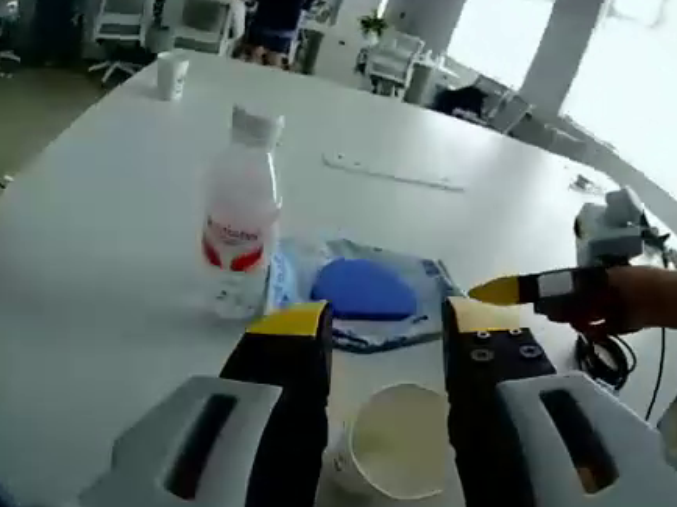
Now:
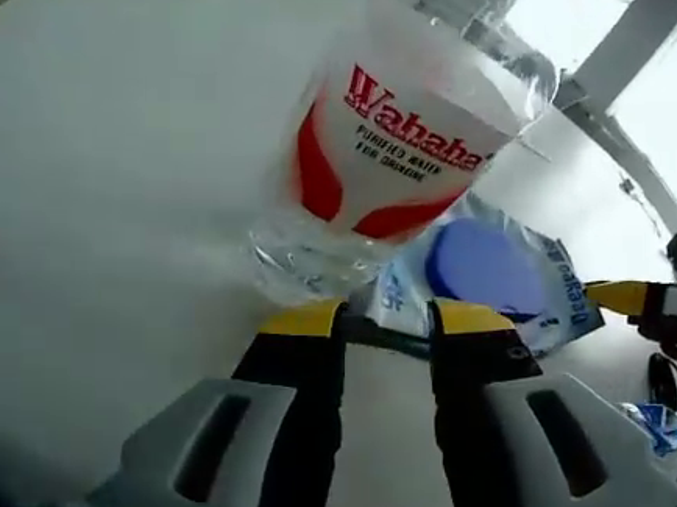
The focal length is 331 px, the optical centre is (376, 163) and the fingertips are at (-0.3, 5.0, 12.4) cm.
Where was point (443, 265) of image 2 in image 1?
[323, 290]
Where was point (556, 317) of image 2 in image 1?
[426, 315]
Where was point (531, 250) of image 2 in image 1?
[407, 271]
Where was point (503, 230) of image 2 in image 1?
[379, 261]
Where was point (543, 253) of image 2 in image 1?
[421, 271]
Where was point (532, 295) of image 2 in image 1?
[406, 302]
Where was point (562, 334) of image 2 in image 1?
[430, 326]
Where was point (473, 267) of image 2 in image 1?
[351, 289]
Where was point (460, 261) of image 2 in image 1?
[339, 287]
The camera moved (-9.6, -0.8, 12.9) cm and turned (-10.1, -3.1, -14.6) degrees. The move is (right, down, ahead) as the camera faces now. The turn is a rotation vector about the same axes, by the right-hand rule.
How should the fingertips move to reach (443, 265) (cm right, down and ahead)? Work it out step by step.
In image 1: (323, 290)
Lens distortion: too large to triangulate
Depth ≈ 17.9 cm
Right of the camera ≈ 3.8 cm
Down from the camera ≈ 5.8 cm
From the fingertips = (right, down, depth) − fingertips = (3.8, 5.8, 17.9) − (-0.3, 5.0, 12.4) = (4.1, 0.8, 5.5) cm
Would closing now pinch that exact spot? no
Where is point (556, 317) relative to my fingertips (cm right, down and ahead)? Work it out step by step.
In image 1: (426, 315)
Lens distortion: too large to triangulate
Depth ≈ 20.6 cm
Right of the camera ≈ 13.7 cm
Down from the camera ≈ 11.8 cm
From the fingertips = (right, down, depth) − fingertips = (13.7, 11.8, 20.6) − (-0.3, 5.0, 12.4) = (14.0, 6.8, 8.2) cm
Would closing now pinch that exact spot? no
